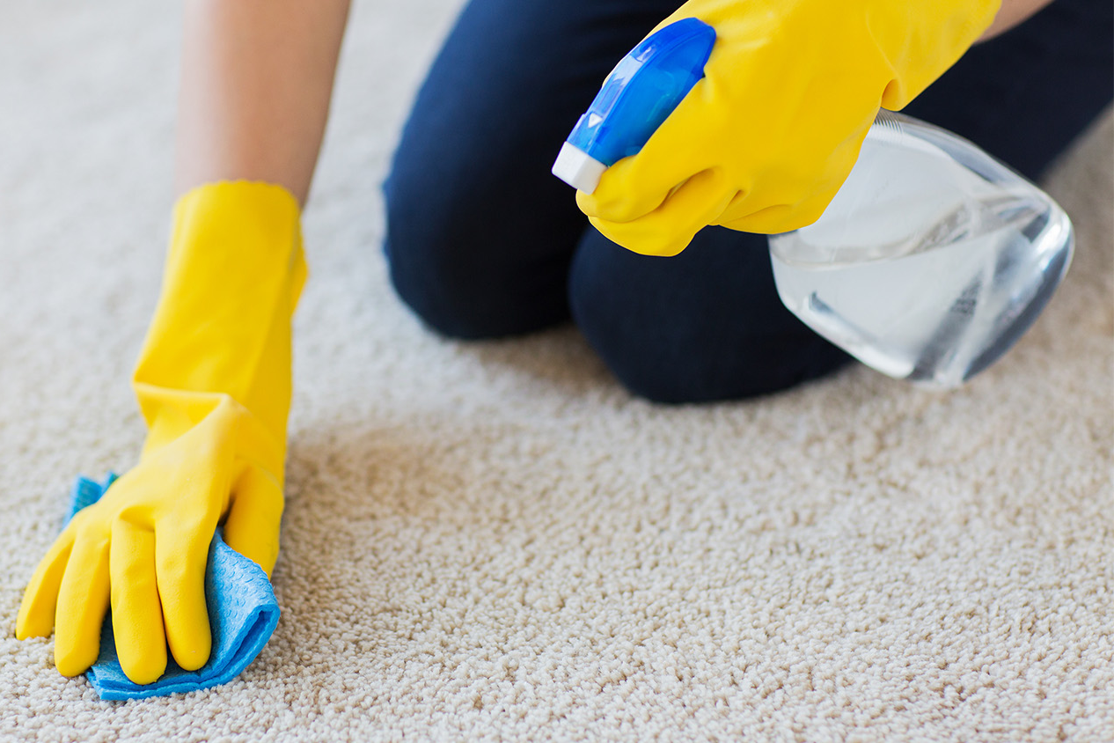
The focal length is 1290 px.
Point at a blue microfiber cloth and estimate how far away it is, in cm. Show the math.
Location: (226, 613)
Edges: (65, 523), (274, 631)
Span in pixels = √((274 − 65)² + (631 − 523)²) = 235 px
Actual span ≈ 11.5 cm
Distance = focal length × actual span ÷ span in pixels = 1290 × 11.5 ÷ 235 = 63.1 cm
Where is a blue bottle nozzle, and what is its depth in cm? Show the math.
Location: (635, 100)
Edges: (564, 181), (704, 24)
Span in pixels = √((704 − 564)² + (181 − 24)²) = 210 px
Actual span ≈ 9.0 cm
Distance = focal length × actual span ÷ span in pixels = 1290 × 9.0 ÷ 210 = 55.3 cm
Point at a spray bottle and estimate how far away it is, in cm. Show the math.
Location: (882, 229)
Edges: (601, 94), (1040, 308)
Span in pixels = √((1040 − 601)² + (308 − 94)²) = 488 px
Actual span ≈ 27.3 cm
Distance = focal length × actual span ÷ span in pixels = 1290 × 27.3 ÷ 488 = 72.2 cm
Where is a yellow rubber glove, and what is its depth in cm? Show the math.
Location: (186, 442)
Edges: (123, 668), (274, 189)
Span in pixels = √((274 − 123)² + (668 − 189)²) = 502 px
Actual span ≈ 27.2 cm
Distance = focal length × actual span ÷ span in pixels = 1290 × 27.2 ÷ 502 = 69.9 cm
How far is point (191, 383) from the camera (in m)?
0.737
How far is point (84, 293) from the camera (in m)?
0.964
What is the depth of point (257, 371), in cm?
74.2
